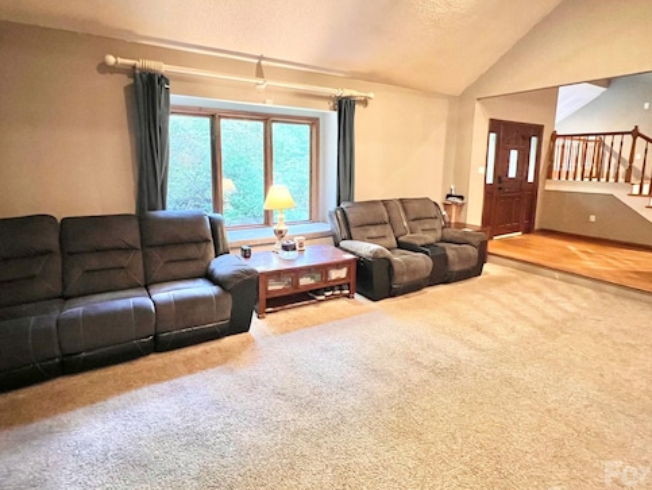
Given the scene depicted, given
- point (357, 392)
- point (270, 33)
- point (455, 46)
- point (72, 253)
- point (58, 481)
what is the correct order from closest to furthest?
1. point (58, 481)
2. point (357, 392)
3. point (72, 253)
4. point (270, 33)
5. point (455, 46)

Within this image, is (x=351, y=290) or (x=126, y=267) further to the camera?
(x=351, y=290)

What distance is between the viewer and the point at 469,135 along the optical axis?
5395 mm

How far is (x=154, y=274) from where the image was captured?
2.99m

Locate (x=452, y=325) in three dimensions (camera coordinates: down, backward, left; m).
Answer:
(0.69, -3.23, -1.10)

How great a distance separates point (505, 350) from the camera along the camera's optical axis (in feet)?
9.33

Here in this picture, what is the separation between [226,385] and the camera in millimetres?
2324

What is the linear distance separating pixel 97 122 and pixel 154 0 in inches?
45.1

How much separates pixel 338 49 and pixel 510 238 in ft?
15.4

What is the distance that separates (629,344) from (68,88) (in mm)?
5055

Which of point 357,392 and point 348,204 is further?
point 348,204

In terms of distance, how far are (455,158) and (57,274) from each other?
531 centimetres

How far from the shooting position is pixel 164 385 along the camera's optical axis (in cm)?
231

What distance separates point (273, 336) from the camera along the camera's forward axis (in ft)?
9.70

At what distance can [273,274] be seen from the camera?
327 cm

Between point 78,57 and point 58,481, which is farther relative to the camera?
point 78,57

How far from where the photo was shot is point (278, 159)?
441 centimetres

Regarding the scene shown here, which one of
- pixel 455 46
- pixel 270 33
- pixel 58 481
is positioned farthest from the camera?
pixel 455 46

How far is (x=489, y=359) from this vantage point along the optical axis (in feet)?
8.89

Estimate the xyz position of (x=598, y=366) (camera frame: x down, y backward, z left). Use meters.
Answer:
(0.84, -2.66, -1.91)

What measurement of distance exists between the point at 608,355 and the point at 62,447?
11.7ft

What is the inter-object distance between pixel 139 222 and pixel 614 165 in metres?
7.69

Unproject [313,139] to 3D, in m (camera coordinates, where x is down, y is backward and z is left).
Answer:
(-1.43, -4.63, 0.17)
